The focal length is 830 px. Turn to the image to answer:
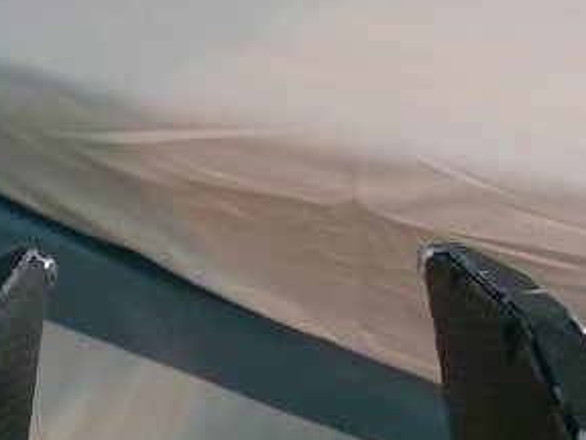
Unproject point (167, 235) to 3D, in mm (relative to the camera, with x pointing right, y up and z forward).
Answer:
(-93, -11, 615)

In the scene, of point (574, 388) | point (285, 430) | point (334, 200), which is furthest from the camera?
point (285, 430)

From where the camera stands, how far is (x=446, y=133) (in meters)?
0.516

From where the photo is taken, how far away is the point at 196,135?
1.745 feet

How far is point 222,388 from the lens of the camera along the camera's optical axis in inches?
34.55

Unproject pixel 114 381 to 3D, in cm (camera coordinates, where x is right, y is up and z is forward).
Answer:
(-18.7, -17.0, 86.8)

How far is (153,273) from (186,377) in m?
0.187

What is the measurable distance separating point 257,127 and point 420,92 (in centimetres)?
10.4

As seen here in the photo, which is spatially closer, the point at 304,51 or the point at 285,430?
the point at 304,51

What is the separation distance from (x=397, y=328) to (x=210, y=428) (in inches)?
12.77

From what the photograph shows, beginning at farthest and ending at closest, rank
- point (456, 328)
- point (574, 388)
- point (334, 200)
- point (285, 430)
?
point (285, 430)
point (334, 200)
point (456, 328)
point (574, 388)

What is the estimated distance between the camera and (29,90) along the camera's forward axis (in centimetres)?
58.0

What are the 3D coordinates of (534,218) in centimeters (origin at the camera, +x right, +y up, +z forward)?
(13.5, 0.1, 49.4)

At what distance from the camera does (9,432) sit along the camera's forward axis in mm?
88

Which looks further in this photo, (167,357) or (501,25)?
(167,357)

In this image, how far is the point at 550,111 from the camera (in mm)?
519

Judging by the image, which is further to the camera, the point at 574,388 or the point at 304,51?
the point at 304,51

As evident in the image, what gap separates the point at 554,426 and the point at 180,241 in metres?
0.541

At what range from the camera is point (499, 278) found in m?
0.098

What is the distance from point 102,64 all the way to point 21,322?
0.492 m

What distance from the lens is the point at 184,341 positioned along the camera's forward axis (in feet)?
2.679

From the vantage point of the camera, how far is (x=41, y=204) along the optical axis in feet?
2.304

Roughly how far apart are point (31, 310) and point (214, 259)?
50.3cm
